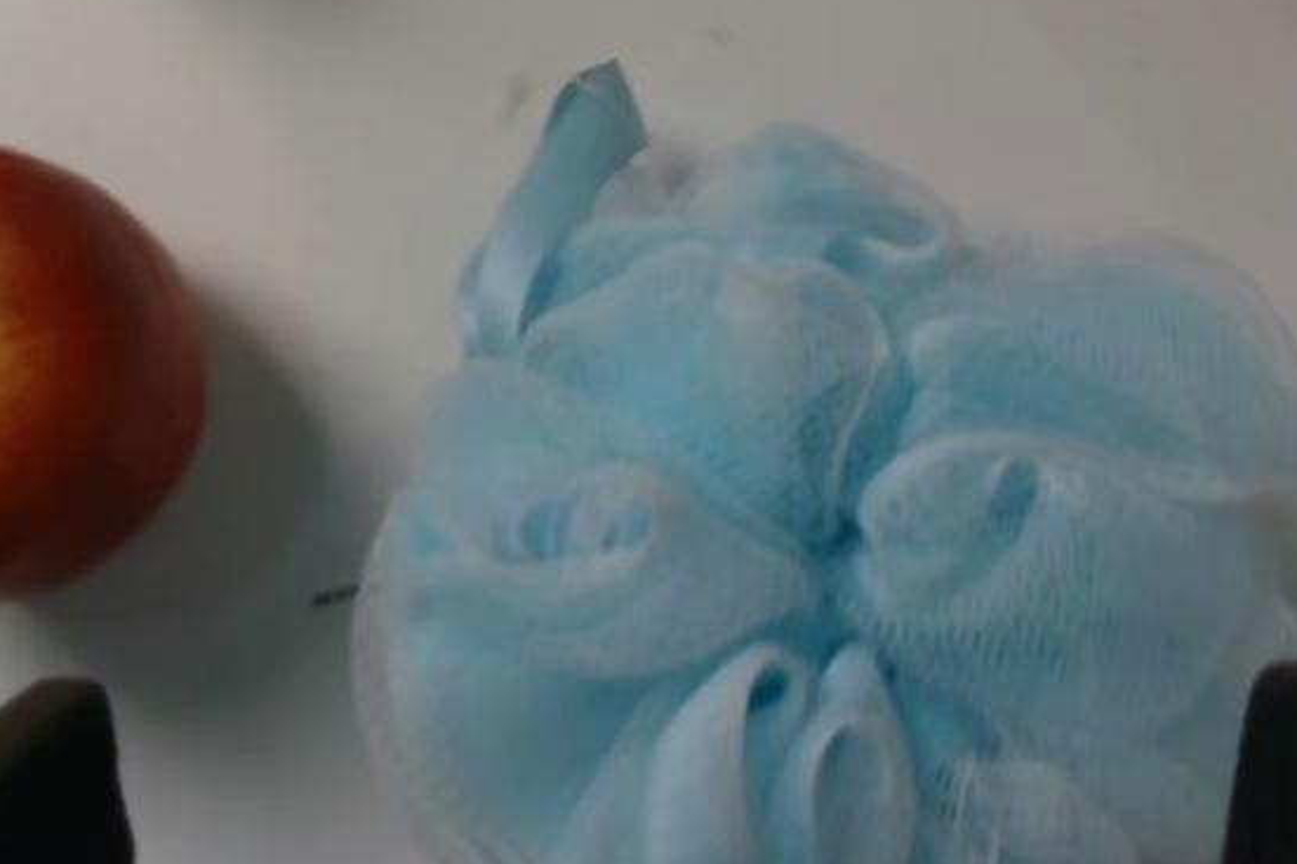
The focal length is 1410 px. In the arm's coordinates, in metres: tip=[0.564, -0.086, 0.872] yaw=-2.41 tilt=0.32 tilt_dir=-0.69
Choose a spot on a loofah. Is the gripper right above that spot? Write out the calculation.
Loofah: at (822, 559)
Spot straight below the gripper: (687, 580)
Gap right in the image ≈ 0.016 m
Gap up in the image ≈ 0.000 m
Image right, in the arm's axes = (cos(yaw), sin(yaw)) = (cos(-2.41), sin(-2.41)) = (-0.744, -0.668)
Image up, in the arm's axes = (-sin(yaw), cos(yaw)) = (0.668, -0.744)
Move = gap right × image right + gap up × image up = 0.016 × (-0.744, -0.668) + 0.000 × (0.668, -0.744) = (-0.012, -0.011) m
Goal = tip + move = (0.564, -0.086) + (-0.012, -0.011) = (0.552, -0.097) m
Length of the move = √((-0.012)² + (-0.011)²) = 0.016 m
Lined up (within 0.02 m)? 0.016 < 0.02, so yes
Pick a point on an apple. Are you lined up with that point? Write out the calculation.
Apple: at (10, 368)
Spot straight below the gripper: (687, 580)
Gap right in the image ≈ -0.100 m
Gap up in the image ≈ 0.022 m
Image right, in the arm's axes = (cos(yaw), sin(yaw)) = (cos(-2.41), sin(-2.41)) = (-0.744, -0.668)
Image up, in the arm's axes = (-sin(yaw), cos(yaw)) = (0.668, -0.744)
Move = gap right × image right + gap up × image up = -0.100 × (-0.744, -0.668) + 0.022 × (0.668, -0.744) = (0.089, 0.050) m
Goal = tip + move = (0.564, -0.086) + (0.089, 0.050) = (0.653, -0.036) m
Length of the move = √(0.089² + 0.050²) = 0.102 m
Lined up (within 0.02 m)? 0.102 ≥ 0.02, so no
